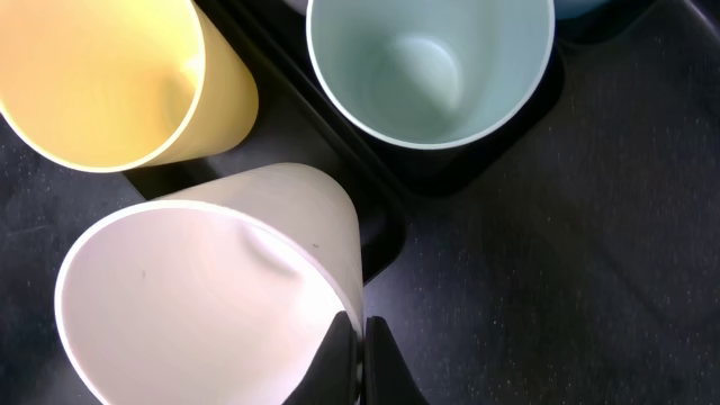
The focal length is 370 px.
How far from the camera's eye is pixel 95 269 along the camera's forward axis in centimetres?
9.1

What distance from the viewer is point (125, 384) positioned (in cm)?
9.5

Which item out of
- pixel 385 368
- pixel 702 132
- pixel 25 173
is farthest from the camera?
pixel 25 173

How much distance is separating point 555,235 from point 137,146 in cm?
20.5

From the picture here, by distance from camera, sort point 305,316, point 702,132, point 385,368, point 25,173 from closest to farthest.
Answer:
point 385,368
point 305,316
point 702,132
point 25,173

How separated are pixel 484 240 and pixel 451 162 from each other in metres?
0.04

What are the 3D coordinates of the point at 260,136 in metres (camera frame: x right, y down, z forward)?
(-0.053, -0.038, 0.200)

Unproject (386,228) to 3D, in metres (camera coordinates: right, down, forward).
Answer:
(0.015, 0.012, 0.200)

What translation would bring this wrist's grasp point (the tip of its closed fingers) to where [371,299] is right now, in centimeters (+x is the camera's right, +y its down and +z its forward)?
(0.7, 2.1, 10.5)

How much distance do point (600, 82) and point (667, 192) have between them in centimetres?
6.6

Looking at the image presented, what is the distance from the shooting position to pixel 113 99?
0.501 ft

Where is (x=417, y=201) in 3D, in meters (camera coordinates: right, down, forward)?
(0.032, -0.002, 0.198)

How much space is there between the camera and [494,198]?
0.639 ft

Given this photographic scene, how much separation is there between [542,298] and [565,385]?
0.167 feet

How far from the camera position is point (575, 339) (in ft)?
0.65

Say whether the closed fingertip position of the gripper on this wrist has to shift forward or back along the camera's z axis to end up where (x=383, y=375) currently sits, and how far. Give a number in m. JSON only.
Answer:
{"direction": "back", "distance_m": 0.032}

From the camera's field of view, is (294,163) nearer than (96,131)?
No

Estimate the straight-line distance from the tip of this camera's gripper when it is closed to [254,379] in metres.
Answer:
0.04

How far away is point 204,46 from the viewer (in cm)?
11.1

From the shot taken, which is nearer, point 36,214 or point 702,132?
point 702,132

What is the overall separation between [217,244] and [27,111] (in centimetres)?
7.4

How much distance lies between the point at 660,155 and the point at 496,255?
96 millimetres

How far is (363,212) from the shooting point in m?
0.20

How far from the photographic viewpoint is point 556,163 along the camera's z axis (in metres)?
0.19

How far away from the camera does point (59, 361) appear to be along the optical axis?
0.22 metres

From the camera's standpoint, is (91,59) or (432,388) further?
(432,388)

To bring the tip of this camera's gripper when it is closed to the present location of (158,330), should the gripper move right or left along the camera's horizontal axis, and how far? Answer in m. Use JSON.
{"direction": "left", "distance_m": 0.059}
